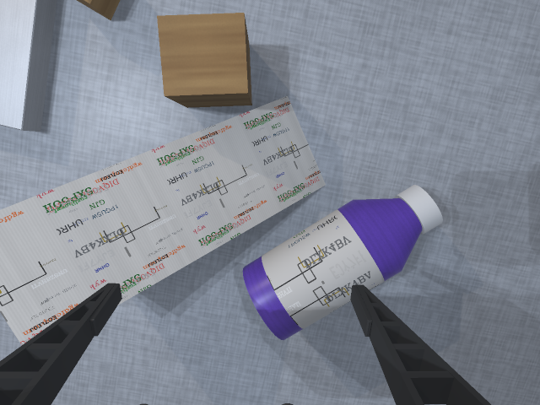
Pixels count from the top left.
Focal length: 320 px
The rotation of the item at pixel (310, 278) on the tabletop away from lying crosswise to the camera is 32 degrees.
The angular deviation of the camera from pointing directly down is 10 degrees.
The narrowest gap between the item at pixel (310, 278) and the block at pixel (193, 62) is 8.9 centimeters.
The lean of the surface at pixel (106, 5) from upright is 0 degrees.
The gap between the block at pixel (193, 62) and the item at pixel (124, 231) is 0.4 centimeters.
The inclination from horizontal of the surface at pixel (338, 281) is 3 degrees.
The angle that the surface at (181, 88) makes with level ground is 0 degrees.
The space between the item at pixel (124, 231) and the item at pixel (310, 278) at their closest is 1.9 centimeters.
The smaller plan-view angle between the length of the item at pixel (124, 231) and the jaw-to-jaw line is 26 degrees.
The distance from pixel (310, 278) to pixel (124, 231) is 10.8 centimeters.
